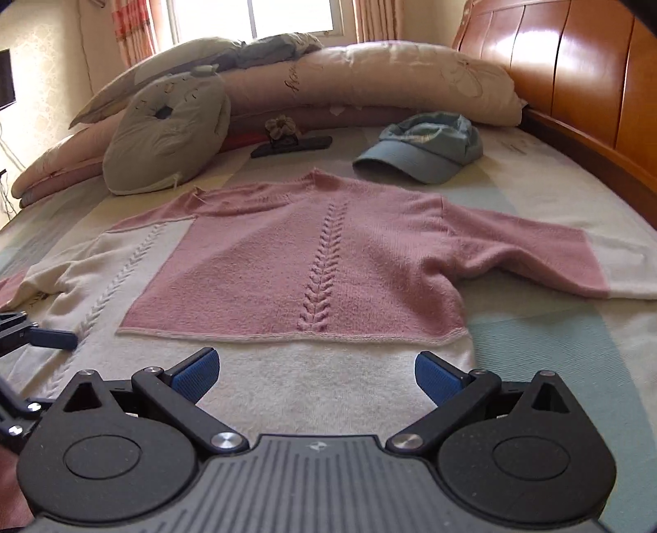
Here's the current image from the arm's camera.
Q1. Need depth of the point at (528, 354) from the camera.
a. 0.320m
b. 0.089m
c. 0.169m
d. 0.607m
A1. c.

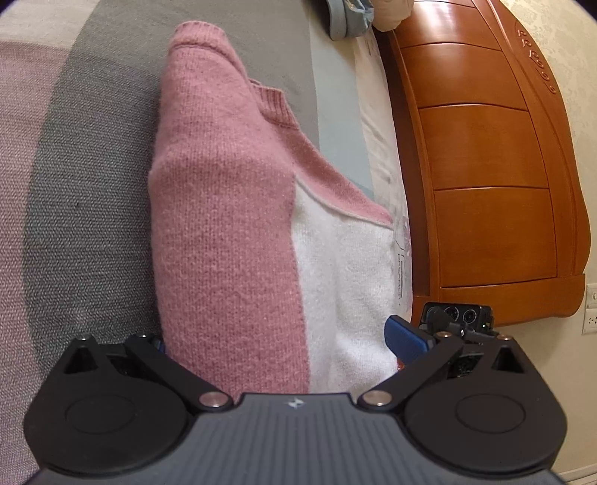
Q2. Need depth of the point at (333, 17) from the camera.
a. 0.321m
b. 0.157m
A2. a.

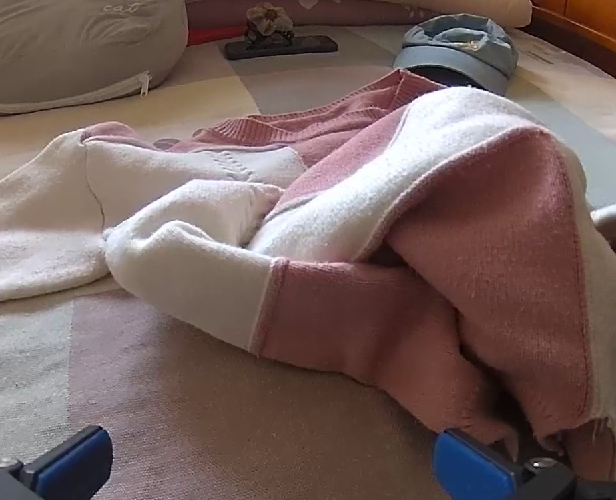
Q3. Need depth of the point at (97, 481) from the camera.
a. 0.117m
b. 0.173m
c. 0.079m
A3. a.

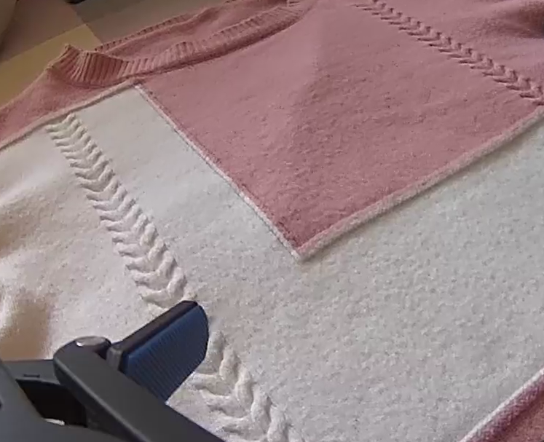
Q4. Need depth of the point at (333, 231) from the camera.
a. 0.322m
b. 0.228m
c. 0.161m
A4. b.

